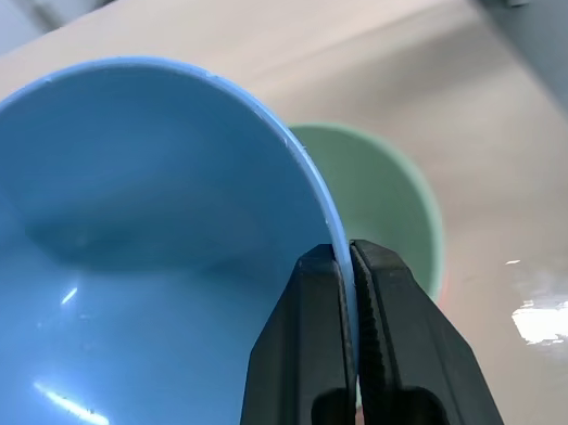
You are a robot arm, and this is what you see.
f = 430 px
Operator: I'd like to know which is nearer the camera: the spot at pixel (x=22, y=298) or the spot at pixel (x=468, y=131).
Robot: The spot at pixel (x=22, y=298).
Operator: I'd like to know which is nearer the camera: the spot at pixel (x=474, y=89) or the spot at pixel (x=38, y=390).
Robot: The spot at pixel (x=38, y=390).
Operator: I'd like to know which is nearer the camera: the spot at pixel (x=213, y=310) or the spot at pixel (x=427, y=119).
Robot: The spot at pixel (x=213, y=310).
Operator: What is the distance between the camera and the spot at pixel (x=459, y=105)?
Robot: Around 29.2cm.
